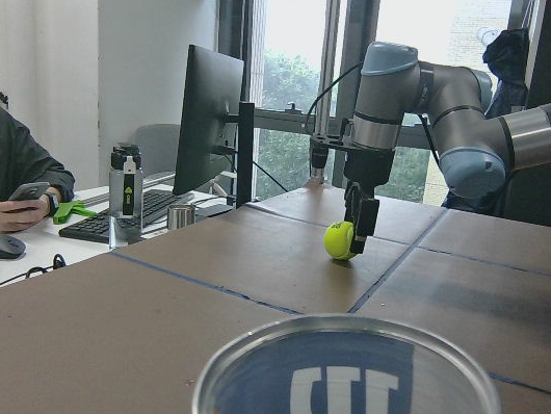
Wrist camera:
Q1. How far does the spot at pixel 49,123 lie from the point of view of this shot?
A1. ~242.4 centimetres

Q2. How far from the camera would you say the spot at pixel 247,198 is?
A2. ~128.8 centimetres

Q3. Distance of the spot at pixel 133,367 from the lens?
A3. ~48.4 centimetres

Q4. How far from the camera would you say the spot at pixel 453,307 is?
A4. ~67.6 centimetres

Q5. Order the spot at pixel 150,15 and the spot at pixel 308,229 by distance to the camera: which is closest?
A5. The spot at pixel 308,229

Q6. Where along the depth axis is the spot at pixel 268,269, counting from the camera?
A6. ~76.3 centimetres

Q7. What's the as-the-crow-flies distance from the spot at pixel 268,269 to the spot at pixel 49,123?
A7. ~206.1 centimetres

Q8. Can you estimate how far the spot at pixel 453,307 is from the spot at pixel 308,229?
A8. ~38.3 centimetres

